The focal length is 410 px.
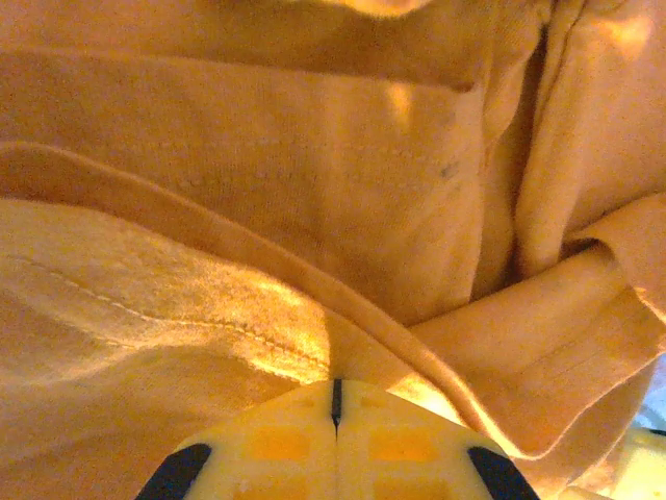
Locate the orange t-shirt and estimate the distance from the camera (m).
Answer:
(312, 177), 0.088 m

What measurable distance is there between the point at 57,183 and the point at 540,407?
0.131 m

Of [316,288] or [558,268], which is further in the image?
[558,268]

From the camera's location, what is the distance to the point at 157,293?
7.8cm

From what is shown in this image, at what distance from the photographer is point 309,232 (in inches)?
3.66

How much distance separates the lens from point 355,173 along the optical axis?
9.0cm

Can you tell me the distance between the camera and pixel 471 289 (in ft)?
0.371

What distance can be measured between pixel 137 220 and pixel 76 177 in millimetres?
12

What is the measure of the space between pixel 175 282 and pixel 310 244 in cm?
3.1

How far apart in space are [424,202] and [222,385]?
0.210 feet

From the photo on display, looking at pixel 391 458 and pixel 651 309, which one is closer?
pixel 391 458

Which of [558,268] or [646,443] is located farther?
[646,443]

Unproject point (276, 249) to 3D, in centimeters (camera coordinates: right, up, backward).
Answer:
(-1.1, 0.0, -8.2)

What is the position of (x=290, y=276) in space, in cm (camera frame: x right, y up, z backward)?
(-0.9, -0.5, -8.3)

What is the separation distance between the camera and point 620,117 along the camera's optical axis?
0.117 metres

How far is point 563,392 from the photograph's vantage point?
121 mm

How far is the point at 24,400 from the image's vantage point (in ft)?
0.287

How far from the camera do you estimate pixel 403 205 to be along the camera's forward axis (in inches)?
3.75
